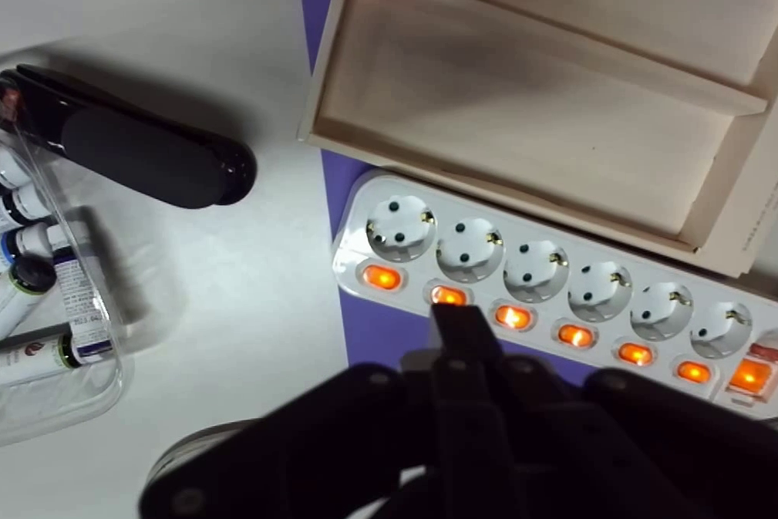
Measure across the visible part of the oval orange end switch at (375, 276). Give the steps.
Real span ≈ 2.3 cm
Opposite edges: (361, 274), (401, 281)
Span in pixels = √((401 - 361)² + (281 - 274)²) = 41 px
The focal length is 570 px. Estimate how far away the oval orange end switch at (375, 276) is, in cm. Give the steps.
Depth = focal length · real span / span in pixels = 570 · 2.3 / 41 = 32.0 cm
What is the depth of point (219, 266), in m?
0.361
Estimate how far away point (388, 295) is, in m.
0.333
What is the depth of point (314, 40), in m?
0.321
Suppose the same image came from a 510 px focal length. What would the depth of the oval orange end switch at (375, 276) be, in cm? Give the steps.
Depth = focal length · real span / span in pixels = 510 · 2.3 / 41 = 28.6 cm
